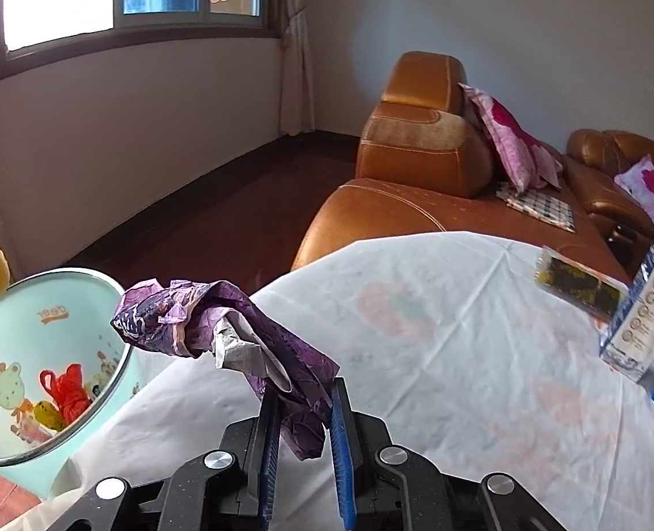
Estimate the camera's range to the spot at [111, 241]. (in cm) 129.7 cm.
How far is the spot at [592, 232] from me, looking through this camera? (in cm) 107.5 cm.
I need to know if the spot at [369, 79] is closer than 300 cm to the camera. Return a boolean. True
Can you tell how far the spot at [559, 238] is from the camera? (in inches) 37.2 in.
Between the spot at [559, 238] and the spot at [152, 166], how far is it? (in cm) 163.4 cm.
